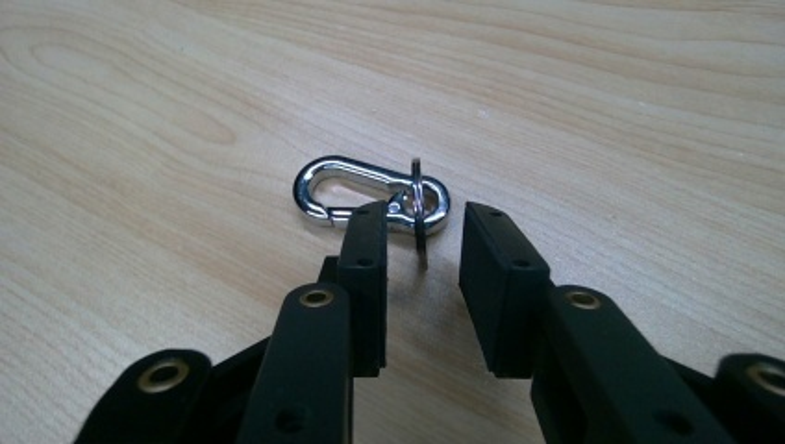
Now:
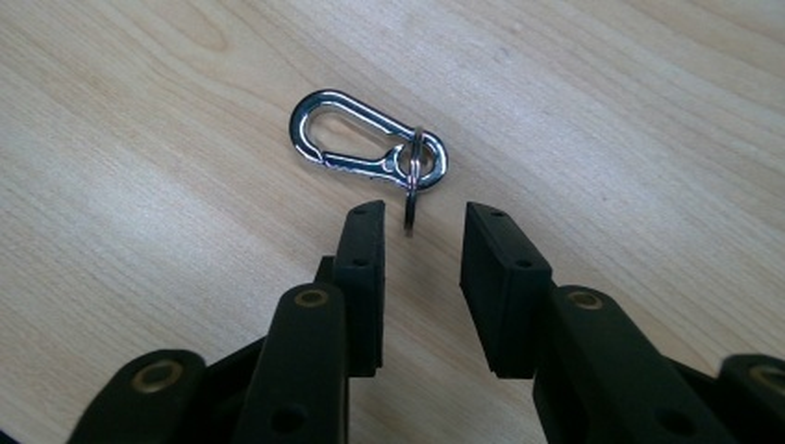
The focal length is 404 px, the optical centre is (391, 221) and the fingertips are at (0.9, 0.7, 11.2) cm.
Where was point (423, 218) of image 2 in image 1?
[432, 260]
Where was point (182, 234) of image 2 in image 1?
[184, 311]
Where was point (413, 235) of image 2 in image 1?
[425, 277]
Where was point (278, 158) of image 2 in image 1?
[284, 224]
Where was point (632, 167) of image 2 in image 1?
[630, 185]
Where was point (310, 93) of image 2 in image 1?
[310, 162]
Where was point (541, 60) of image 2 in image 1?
[517, 112]
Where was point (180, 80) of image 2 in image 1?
[191, 171]
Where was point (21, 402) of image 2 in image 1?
out of view
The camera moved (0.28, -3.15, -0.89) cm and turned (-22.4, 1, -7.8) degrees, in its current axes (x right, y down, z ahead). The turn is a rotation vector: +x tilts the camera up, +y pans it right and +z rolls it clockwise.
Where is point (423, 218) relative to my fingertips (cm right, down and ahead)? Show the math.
In image 1: (432, 260)
Lens distortion: small
Corrected for the turn = (432, 260) rotated by (22.4, -1, 7.8) degrees = (431, 104)
Disparity in y = 104 − 218 = -114 px
Pixels from centre = 104 − 221 = -117 px
Depth = (focal length × move down − pixels from centre × move ahead) ÷ disparity = (404 × (-3.15) − (-117) × (-0.89)) ÷ (-114) = (-1272.6 − 104.13) ÷ (-114) = -1376.73 ÷ (-114) = 12.1 cm
Right of the camera = (x − centre x) × depth ÷ focal length = (423 − 391) × 12.1 ÷ 404 = 1.0 cm
Down from the camera = (y − centre y) × depth ÷ focal length = (218 − 221) × 12.1 ÷ 404 = -0.1 cm
From the fingertips = (right, down, depth) − fingertips = (1.0, -0.1, 12.1) − (0.9, 0.7, 11.2) = (0.1, -0.8, 0.9) cm
Between the fingers? maybe
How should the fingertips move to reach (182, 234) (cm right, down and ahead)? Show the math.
In image 1: (184, 311)
Lens distortion: small
Corrected for the turn = (184, 311) rotated by (22.4, -1, 7.8) degrees = (175, 121)
Disparity in y = 121 − 234 = -113 px
Pixels from centre = 121 − 221 = -100 px
Depth = (focal length × move down − pixels from centre × move ahead) ÷ disparity = (404 × (-3.15) − (-100) × (-0.89)) ÷ (-113) = (-1272.6 − 89) ÷ (-113) = -1361.6 ÷ (-113) = 12.0 cm
Right of the camera = (x − centre x) × depth ÷ focal length = (182 − 391) × 12.0 ÷ 404 = -6.2 cm
Down from the camera = (y − centre y) × depth ÷ focal length = (234 − 221) × 12.0 ÷ 404 = 0.4 cm
From the fingertips = (right, down, depth) − fingertips = (-6.2, 0.4, 12.0) − (0.9, 0.7, 11.2) = (-7.1, -0.3, 0.8) cm
Between the fingers? no
